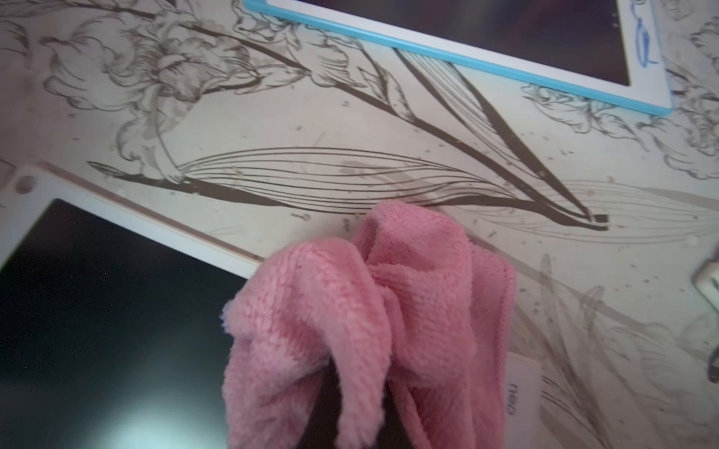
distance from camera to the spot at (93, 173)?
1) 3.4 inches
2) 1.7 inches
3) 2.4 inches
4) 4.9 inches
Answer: 4
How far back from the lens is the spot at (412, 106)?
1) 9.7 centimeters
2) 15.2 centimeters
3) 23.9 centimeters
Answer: 2
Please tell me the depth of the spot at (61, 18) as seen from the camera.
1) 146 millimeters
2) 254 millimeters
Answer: 1
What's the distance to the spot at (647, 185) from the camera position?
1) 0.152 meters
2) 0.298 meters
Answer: 1
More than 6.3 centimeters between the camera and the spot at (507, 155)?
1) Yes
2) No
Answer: 1
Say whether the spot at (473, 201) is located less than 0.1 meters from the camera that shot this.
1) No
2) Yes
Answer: 1
